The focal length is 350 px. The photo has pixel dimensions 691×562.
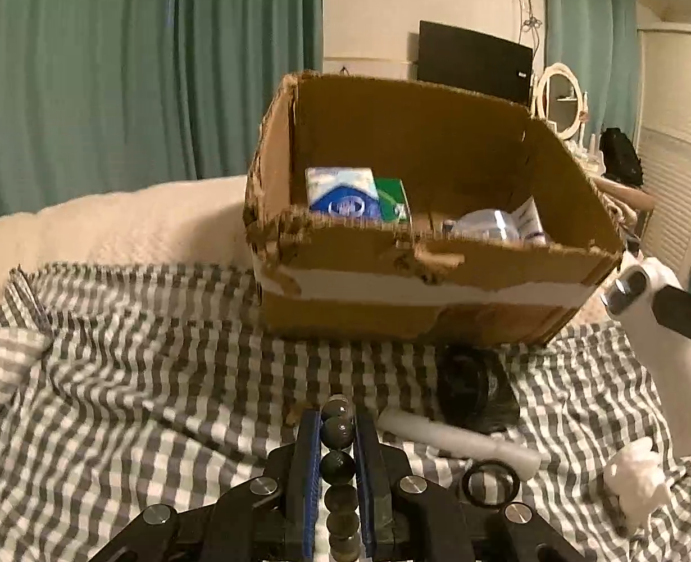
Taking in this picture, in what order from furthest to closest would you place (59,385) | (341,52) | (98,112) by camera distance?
(341,52) > (98,112) > (59,385)

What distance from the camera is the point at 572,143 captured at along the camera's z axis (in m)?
1.752

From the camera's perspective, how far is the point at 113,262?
334 mm

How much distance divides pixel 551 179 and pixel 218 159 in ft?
7.233

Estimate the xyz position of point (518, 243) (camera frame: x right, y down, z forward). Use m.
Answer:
(0.096, -0.024, 0.176)

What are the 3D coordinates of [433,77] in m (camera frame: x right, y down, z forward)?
(0.515, -1.213, 1.742)

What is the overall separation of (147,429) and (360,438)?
17.8cm

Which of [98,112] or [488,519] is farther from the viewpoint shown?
[98,112]

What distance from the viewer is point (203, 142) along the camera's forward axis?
201.3cm

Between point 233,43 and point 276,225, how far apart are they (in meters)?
2.242

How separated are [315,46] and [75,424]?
2.146 metres

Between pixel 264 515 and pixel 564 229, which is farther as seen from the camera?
pixel 564 229

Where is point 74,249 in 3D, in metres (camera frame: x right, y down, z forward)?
(-0.358, -0.057, 0.357)

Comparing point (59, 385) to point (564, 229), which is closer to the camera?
point (59, 385)

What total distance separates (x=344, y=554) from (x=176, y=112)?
2359 millimetres

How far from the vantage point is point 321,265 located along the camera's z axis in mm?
189

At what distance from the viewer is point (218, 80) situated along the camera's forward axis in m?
1.834

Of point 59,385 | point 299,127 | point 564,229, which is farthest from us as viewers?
point 299,127

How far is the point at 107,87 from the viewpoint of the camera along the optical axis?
111.6 cm

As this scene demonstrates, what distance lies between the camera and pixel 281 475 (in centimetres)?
8.0

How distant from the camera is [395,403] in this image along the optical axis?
0.252 meters

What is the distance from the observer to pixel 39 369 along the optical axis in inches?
8.39
